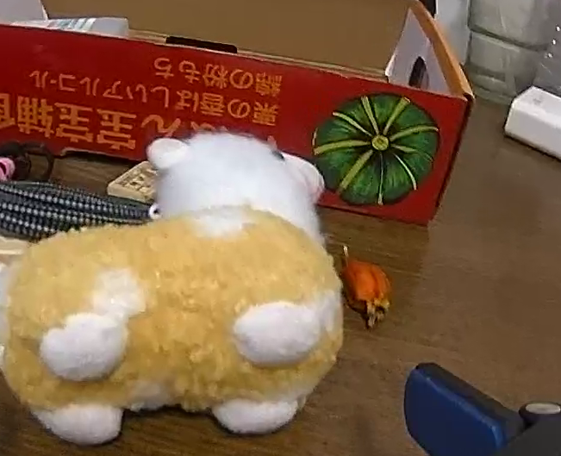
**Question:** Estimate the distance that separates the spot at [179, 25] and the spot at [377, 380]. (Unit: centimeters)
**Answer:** 37.1 cm

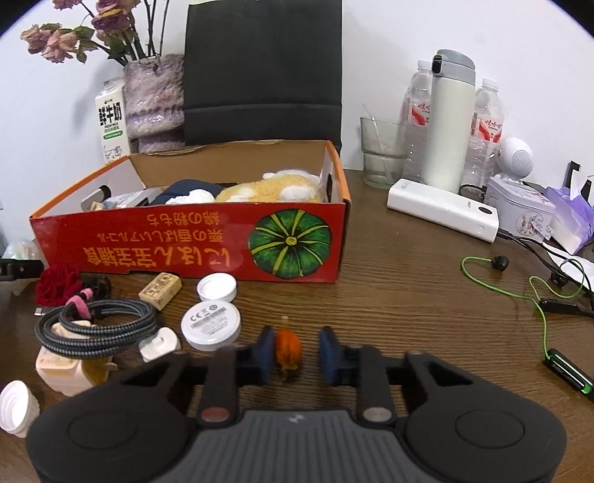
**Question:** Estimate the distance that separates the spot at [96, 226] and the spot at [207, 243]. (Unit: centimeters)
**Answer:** 10.7 cm

